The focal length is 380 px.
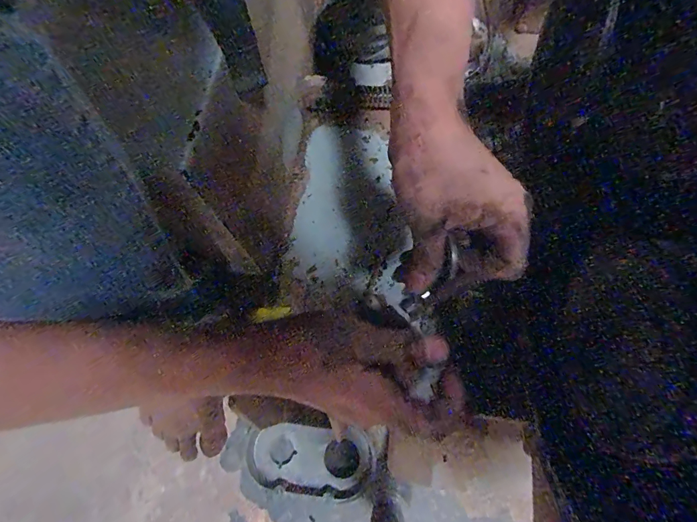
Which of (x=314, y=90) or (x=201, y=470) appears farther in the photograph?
(x=201, y=470)

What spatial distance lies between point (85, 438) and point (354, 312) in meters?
1.596

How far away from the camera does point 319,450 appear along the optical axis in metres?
1.339

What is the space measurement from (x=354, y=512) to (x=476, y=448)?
804 millimetres

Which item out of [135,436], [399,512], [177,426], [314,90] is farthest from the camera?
[135,436]

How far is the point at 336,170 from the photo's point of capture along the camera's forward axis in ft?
1.618

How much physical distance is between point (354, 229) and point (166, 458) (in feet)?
4.338

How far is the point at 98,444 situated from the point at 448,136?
1.822m

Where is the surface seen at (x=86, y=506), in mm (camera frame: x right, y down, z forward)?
(-933, 876, 1350)

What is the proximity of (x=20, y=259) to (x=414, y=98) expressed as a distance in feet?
0.754

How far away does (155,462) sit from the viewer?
4.471 ft

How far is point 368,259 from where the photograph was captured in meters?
0.449

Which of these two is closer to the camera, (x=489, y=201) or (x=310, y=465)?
(x=489, y=201)

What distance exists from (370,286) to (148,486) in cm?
148.1

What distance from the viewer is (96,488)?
4.578ft

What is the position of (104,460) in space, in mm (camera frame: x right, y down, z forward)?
(-944, 771, 1468)

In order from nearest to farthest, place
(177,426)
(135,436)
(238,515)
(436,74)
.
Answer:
(436,74), (177,426), (238,515), (135,436)

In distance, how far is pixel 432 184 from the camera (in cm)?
21.6

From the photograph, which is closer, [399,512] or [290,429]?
[399,512]

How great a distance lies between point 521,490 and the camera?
2.107 ft

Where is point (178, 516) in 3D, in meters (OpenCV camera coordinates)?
(-0.585, 0.883, 1.308)

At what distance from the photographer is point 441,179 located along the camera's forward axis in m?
0.214

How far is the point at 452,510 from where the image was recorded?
4.203 feet
